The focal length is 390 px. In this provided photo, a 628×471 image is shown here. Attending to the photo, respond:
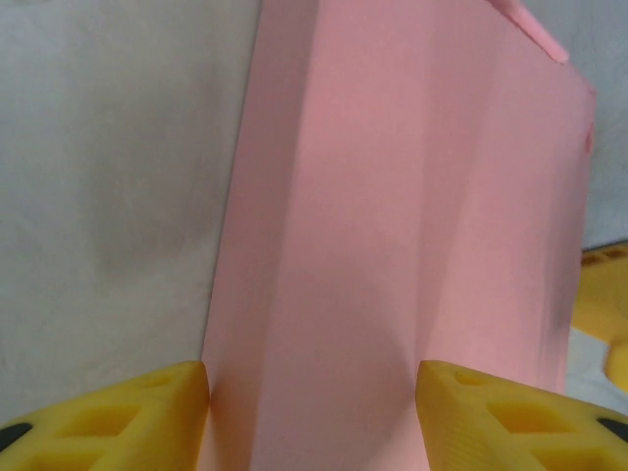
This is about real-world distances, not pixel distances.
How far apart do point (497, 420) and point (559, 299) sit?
108 mm

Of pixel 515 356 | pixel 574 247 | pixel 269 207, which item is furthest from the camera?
pixel 574 247

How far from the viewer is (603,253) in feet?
0.599

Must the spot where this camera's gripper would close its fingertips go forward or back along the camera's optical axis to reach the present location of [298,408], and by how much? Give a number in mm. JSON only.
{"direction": "back", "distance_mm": 18}

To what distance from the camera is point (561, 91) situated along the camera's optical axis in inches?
5.54

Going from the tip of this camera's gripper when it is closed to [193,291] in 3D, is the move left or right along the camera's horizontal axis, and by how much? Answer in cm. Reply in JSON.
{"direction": "left", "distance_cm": 3.2}

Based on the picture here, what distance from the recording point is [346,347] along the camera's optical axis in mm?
83

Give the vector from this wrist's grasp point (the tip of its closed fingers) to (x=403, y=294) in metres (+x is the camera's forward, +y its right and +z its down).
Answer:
(0.001, 0.022, -0.021)

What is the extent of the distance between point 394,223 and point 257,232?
1.29 inches

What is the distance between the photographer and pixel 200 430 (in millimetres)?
88

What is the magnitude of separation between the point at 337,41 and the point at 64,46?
6.3 centimetres

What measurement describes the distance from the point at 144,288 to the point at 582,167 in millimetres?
169

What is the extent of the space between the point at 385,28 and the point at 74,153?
0.078 m

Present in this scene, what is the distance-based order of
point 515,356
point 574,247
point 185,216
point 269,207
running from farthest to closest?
point 574,247 → point 515,356 → point 185,216 → point 269,207

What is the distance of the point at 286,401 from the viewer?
0.242 ft

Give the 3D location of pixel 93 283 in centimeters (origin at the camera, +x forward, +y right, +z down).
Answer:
(9.2, -5.2, 1.1)

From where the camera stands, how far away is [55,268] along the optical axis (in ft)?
0.288

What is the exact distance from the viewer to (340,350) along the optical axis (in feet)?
0.268

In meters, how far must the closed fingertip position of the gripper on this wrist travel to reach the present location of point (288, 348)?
0.023

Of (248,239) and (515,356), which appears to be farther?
(515,356)

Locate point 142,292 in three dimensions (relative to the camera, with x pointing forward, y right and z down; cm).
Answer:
(9.8, -4.2, 1.4)

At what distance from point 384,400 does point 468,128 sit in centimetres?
7.7

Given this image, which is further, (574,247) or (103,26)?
(574,247)

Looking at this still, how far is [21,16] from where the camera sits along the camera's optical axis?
0.083 m

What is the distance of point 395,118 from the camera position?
0.302 ft

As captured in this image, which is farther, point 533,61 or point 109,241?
point 533,61

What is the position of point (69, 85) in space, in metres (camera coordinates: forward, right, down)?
(0.089, -0.056, -0.035)
